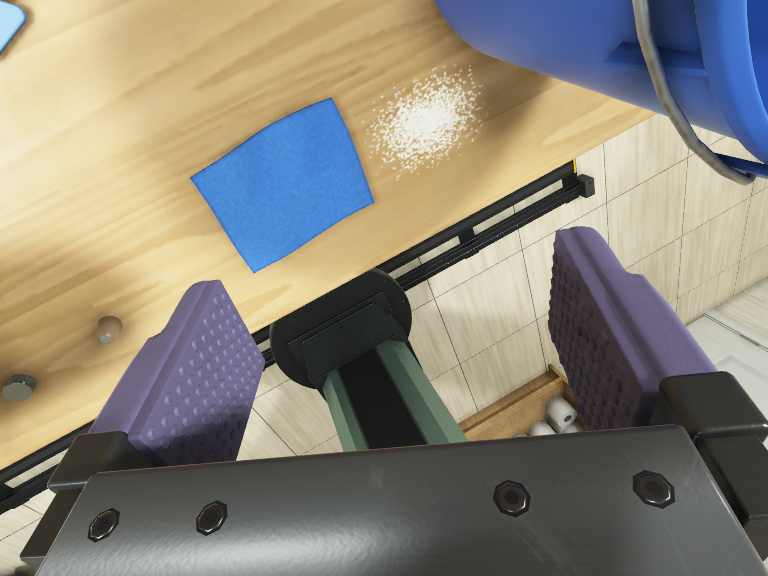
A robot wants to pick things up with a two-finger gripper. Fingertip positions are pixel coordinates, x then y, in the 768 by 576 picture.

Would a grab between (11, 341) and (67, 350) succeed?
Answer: No

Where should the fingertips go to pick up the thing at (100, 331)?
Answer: [[82, 321], [134, 330]]

